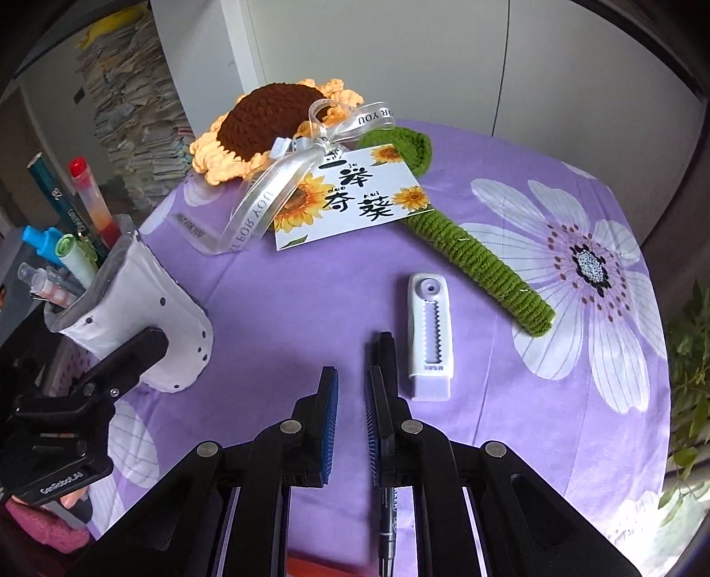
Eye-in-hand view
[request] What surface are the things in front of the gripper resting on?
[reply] They are on a table covered with a purple cloth that has large white flowers on it.
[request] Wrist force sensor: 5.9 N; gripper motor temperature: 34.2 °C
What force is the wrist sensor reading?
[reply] 5.9 N
[request] Range to the black pen near x=385, y=355? Use centimeters. Answer in a sentence.
[reply] The black pen near x=385, y=355 is at a depth of 14.6 centimeters.
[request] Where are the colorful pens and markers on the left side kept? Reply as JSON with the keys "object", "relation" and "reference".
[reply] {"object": "pens and markers", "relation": "in", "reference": "white holder with dark spots"}
[request] Camera-to-spot at x=474, y=407 range? Use centimeters. Answer in a sentence.
[reply] In camera coordinates, the spot at x=474, y=407 has a depth of 13.2 centimeters.
[request] Along the viewing direction, how far away is the spot at x=214, y=350? Use centimeters. Answer in a sentence.
[reply] Seen from the camera, the spot at x=214, y=350 lies at a depth of 16.2 centimeters.
[request] Where along the depth axis is the spot at x=431, y=91, counting from the camera? Use centimeters. Answer in a sentence.
[reply] Looking through the camera, the spot at x=431, y=91 is about 40.7 centimeters away.
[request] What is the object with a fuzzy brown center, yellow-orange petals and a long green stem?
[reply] A crocheted sunflower
